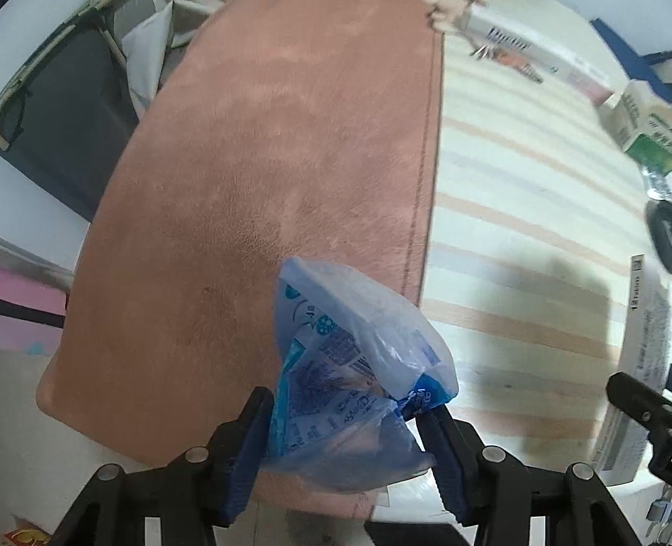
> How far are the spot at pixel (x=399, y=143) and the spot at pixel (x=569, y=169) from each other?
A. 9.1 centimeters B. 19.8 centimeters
B
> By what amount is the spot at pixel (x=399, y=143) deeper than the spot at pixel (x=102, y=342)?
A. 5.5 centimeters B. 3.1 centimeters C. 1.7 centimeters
A
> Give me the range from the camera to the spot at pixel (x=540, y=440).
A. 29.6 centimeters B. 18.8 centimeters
B
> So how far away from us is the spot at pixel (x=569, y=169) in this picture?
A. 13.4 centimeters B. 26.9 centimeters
B
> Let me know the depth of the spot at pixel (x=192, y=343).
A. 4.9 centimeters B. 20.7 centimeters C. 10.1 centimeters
B
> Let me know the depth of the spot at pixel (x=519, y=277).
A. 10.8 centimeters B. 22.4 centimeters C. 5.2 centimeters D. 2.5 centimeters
B
